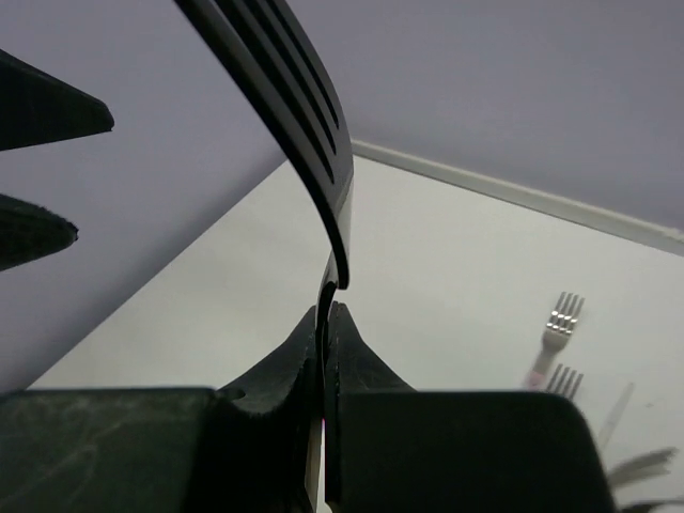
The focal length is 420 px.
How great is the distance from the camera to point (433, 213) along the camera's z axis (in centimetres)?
62.3

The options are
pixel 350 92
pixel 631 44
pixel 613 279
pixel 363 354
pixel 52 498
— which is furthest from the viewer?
pixel 350 92

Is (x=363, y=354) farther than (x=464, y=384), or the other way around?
(x=464, y=384)

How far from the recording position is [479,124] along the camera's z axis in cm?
60.2

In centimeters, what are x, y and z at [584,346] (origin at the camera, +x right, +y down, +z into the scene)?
(25.3, 9.2, 44.0)

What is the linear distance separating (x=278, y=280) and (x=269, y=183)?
240mm

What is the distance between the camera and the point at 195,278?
2.158 ft

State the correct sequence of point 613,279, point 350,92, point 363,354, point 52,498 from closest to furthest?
point 52,498 → point 363,354 → point 613,279 → point 350,92

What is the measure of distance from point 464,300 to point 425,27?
35.7cm

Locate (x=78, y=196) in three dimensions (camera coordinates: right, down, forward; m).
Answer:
(-0.372, -0.089, 0.586)

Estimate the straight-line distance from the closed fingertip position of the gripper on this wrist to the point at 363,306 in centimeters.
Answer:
39.9

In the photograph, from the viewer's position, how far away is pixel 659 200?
50.1 centimetres

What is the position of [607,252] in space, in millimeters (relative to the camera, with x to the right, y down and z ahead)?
(319, -8, 506)

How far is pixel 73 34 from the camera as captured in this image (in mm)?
514

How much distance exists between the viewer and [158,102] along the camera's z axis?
61.7 cm

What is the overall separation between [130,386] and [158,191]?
30.0cm

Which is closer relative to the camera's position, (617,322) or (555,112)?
(617,322)

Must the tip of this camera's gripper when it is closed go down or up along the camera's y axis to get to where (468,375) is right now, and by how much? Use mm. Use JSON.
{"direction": "down", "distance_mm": 105}

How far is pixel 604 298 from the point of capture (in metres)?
0.470

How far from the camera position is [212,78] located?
0.662 m

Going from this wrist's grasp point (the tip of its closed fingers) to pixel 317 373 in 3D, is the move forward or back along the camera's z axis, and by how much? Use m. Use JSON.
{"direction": "back", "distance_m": 0.059}

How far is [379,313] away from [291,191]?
314mm

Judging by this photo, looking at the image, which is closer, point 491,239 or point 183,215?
point 491,239

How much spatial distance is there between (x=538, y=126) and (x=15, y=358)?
80.1 centimetres

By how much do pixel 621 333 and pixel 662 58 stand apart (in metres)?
0.275

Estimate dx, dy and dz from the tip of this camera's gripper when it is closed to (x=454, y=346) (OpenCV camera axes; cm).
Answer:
(13.0, 7.9, 32.8)

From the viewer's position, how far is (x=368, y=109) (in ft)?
2.424
